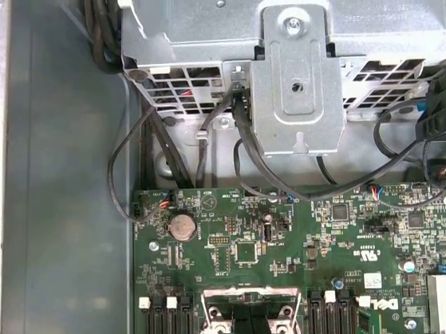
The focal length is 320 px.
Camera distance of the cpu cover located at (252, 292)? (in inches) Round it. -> Around 10 inches.
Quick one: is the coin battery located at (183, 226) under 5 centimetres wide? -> Yes.
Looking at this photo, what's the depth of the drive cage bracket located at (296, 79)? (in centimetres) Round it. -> Around 17 centimetres.
